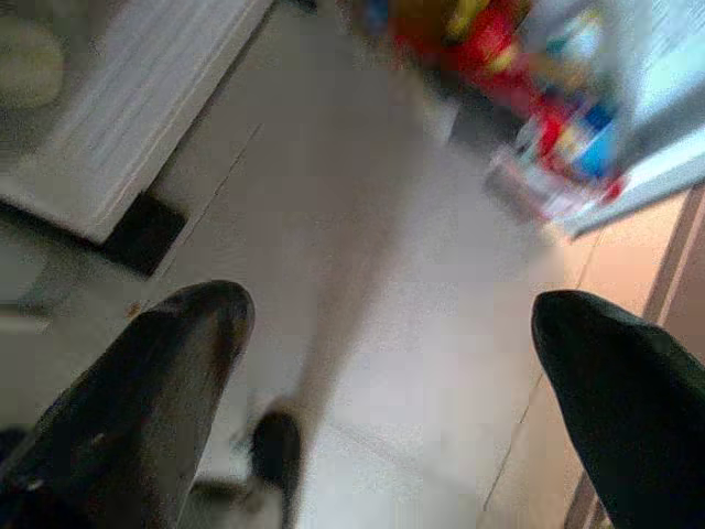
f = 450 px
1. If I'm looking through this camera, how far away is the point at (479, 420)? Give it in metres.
That's 0.684 meters.
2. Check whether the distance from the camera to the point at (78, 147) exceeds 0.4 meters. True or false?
True.
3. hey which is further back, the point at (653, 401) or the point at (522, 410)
It's the point at (522, 410).
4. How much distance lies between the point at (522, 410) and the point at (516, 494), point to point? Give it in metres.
Close to 0.123 meters.
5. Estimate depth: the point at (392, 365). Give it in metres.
Close to 0.683 meters.
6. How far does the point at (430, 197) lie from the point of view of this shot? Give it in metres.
0.730 meters from the camera.
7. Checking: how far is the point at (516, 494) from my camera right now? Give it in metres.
It's about 0.670 meters away.
